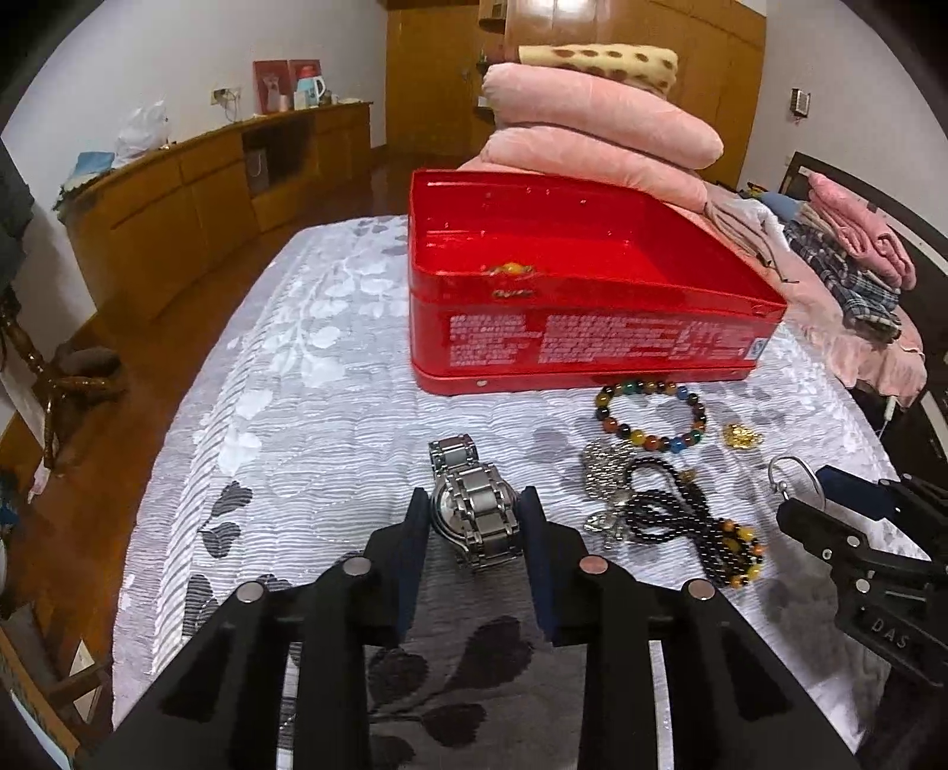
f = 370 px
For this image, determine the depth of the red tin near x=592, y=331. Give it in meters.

The red tin near x=592, y=331 is at a depth of 0.167 m.

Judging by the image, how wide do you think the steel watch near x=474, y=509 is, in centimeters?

From the image, the width of the steel watch near x=474, y=509 is estimated at 2.7 cm.

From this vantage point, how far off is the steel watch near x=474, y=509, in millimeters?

Measured from the camera, the steel watch near x=474, y=509 is 106 mm away.

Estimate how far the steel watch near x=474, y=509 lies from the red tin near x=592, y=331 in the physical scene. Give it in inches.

From the red tin near x=592, y=331 to the steel watch near x=474, y=509 it is 4.2 in.

